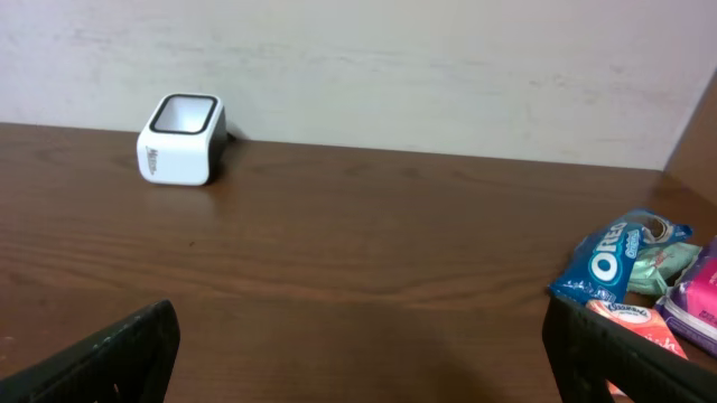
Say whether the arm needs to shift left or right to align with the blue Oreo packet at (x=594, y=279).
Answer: Right.
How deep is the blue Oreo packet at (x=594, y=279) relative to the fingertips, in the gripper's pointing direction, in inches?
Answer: About 8.0 in.
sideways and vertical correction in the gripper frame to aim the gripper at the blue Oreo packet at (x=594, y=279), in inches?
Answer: Right by 8.7 in, down by 5.3 in.
